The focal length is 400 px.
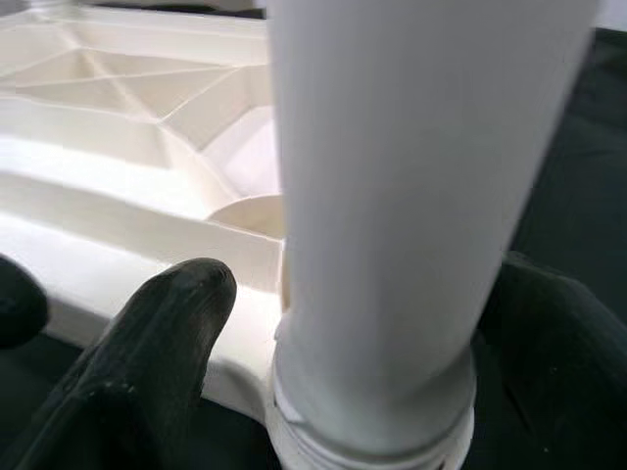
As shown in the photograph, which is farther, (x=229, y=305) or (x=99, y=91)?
(x=99, y=91)

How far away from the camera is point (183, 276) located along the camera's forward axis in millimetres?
73

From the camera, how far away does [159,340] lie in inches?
2.37

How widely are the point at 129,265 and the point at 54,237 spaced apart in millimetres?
40

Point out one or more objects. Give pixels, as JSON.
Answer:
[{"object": "white leg", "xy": [392, 195]}]

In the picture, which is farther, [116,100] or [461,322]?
[116,100]

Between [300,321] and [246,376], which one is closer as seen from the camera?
[300,321]

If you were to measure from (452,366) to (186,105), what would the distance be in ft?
0.729

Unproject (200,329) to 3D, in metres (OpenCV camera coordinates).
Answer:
(-0.020, 0.018, 0.070)

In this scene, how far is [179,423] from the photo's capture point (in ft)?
0.202

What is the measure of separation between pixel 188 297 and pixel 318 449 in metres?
0.039

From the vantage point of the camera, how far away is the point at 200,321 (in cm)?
7.1

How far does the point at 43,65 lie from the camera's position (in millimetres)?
295

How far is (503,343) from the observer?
0.239 feet

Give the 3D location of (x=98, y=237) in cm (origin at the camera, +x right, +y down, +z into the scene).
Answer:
(-8.3, 0.2, 15.0)

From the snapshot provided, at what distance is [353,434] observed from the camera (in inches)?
2.83

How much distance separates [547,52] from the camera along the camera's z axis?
3.6 cm
